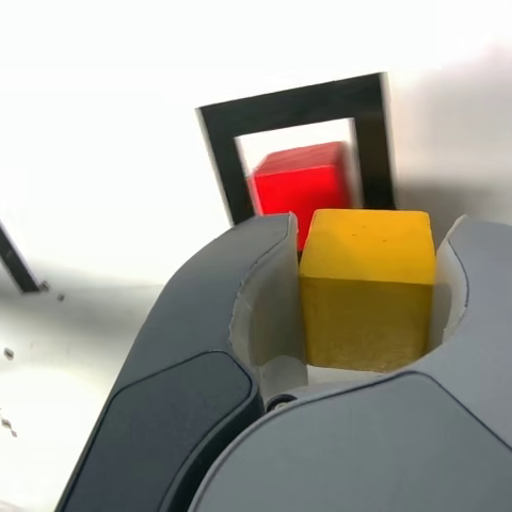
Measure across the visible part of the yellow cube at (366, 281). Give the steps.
Physical size ≈ 5.3 cm
Edges: (363, 370), (369, 210)
Apparent size = sqrt((369 - 363)^2 + (370 - 210)^2) = 160 px
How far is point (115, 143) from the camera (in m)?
0.238
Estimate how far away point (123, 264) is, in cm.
28.3
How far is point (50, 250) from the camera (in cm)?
29.0
